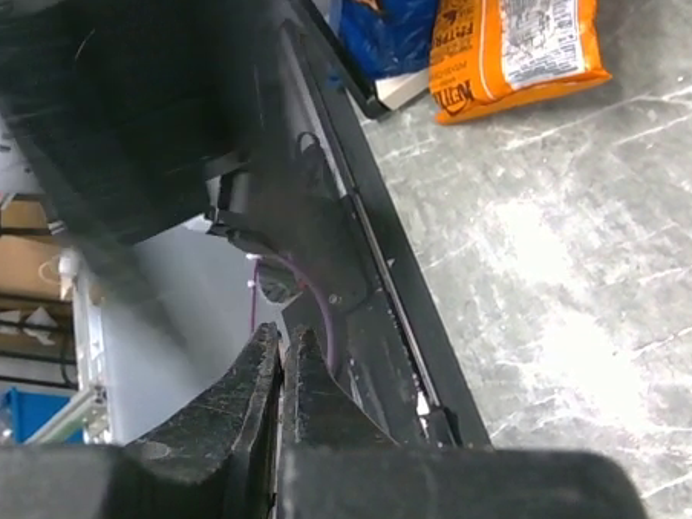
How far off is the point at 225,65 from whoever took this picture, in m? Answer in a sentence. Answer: The distance between the lens and the point at 225,65 is 0.174 m.
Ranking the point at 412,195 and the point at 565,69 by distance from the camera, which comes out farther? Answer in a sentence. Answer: Of the pair the point at 412,195 and the point at 565,69, the one farther out is the point at 412,195.
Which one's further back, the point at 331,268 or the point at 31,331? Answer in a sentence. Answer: Out of the point at 331,268 and the point at 31,331, the one further from the camera is the point at 31,331.
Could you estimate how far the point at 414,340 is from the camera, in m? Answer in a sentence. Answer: From where the picture was taken, the point at 414,340 is about 0.544 m away.
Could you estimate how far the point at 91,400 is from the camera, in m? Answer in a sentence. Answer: The camera's distance to the point at 91,400 comes out to 0.855 m.
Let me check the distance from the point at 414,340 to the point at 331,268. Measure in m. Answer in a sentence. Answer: The vector from the point at 414,340 to the point at 331,268 has a length of 0.119 m.
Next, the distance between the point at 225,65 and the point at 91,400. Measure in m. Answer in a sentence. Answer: The point at 225,65 and the point at 91,400 sit about 0.805 m from each other.
